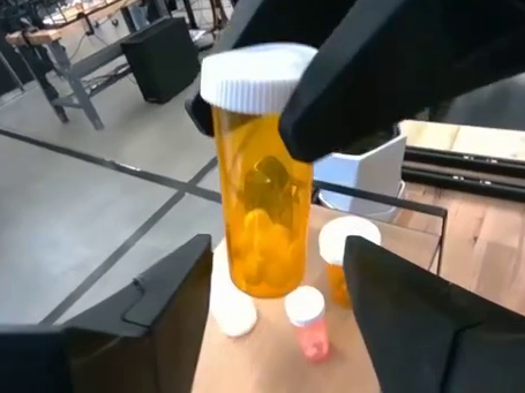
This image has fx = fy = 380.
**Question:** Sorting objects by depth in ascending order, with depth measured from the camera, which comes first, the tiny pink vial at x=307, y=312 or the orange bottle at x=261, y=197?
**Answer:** the orange bottle

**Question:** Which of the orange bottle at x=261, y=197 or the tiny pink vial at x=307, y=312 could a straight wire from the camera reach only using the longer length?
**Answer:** the tiny pink vial

